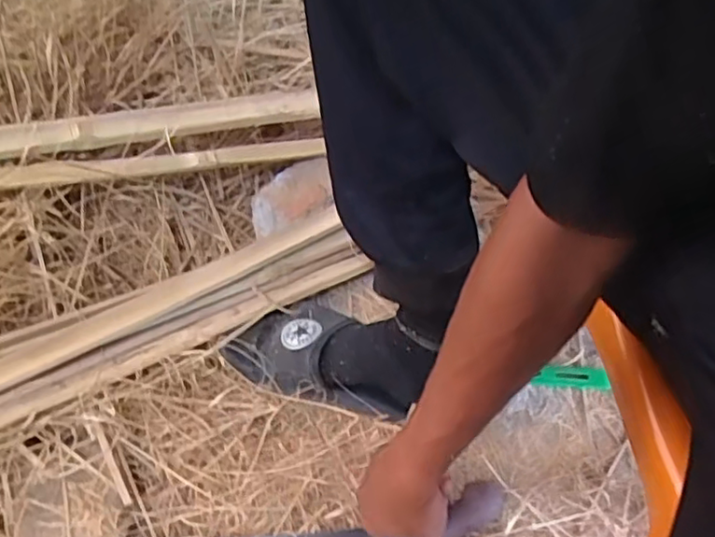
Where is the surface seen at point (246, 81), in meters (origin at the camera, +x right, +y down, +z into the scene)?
(-0.139, -0.227, 0.811)

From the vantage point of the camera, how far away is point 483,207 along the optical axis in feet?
2.615

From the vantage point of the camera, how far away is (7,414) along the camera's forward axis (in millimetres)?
581

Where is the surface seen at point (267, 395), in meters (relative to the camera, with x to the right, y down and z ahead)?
(-0.096, 0.135, 0.660)

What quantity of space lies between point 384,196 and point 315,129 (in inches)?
11.10

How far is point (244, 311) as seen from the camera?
26.74 inches

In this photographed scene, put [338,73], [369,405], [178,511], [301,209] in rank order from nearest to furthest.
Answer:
[338,73] < [178,511] < [369,405] < [301,209]

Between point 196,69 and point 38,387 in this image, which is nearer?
point 38,387

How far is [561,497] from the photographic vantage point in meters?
0.643

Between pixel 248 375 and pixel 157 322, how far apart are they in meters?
0.108

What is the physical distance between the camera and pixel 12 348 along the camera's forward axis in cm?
60.2

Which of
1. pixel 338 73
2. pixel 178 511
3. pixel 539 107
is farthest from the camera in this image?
pixel 178 511

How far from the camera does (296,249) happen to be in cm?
70.0

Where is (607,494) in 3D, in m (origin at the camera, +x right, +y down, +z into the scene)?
(0.252, 0.230, 0.641)

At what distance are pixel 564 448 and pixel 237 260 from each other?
400mm

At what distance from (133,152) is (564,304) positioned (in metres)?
0.510

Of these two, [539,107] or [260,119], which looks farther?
[260,119]

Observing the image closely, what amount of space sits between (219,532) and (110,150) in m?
0.412

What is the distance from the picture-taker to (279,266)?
694 mm

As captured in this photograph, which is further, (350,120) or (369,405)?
(369,405)

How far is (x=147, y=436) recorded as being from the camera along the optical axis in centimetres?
61.7

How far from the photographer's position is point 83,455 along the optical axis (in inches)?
23.98

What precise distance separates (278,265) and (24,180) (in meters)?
0.262
